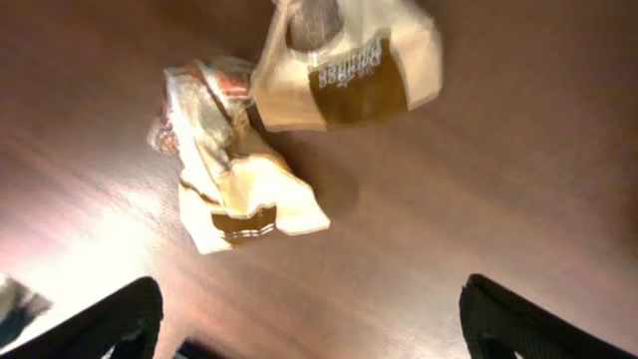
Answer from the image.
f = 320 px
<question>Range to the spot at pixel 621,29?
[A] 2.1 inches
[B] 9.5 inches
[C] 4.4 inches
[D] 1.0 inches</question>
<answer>B</answer>
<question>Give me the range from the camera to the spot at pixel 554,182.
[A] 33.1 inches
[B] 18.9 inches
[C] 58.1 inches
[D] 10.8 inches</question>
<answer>D</answer>
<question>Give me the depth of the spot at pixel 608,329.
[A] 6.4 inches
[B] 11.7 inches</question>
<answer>B</answer>
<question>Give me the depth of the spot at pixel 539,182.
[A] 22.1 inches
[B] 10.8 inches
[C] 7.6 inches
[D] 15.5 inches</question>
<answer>B</answer>
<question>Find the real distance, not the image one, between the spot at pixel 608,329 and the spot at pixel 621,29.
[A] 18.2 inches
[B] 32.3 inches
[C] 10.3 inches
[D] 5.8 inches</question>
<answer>C</answer>
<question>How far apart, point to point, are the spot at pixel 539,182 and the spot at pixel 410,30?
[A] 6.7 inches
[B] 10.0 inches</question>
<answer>A</answer>
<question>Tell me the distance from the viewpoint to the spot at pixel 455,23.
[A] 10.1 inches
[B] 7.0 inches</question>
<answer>A</answer>
